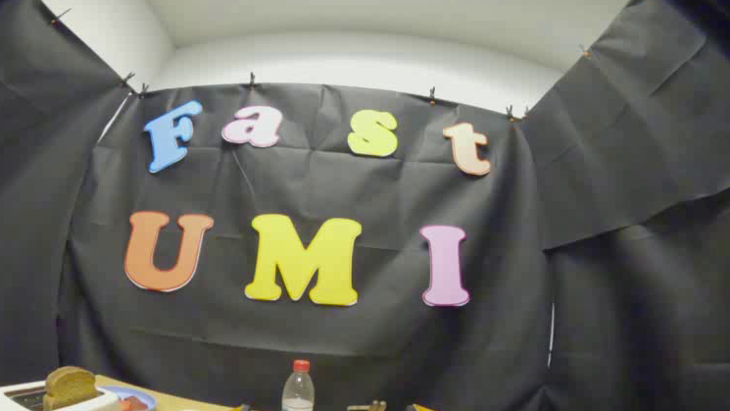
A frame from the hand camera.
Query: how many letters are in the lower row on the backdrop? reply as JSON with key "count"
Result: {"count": 3}
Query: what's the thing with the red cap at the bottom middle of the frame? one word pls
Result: Bottle
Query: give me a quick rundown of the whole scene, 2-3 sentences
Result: Black fabric is clipped up as a backdrop, with big colorful letters on it spelling "Fast UMI". Along the bottom edge there's part of a table with a slice of bread in a white toaster, a blue-rimmed plate and a clear plastic bottle with a red cap. A pale wall and ceiling show above the fabric.
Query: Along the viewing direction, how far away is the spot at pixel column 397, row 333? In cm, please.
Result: 91.1
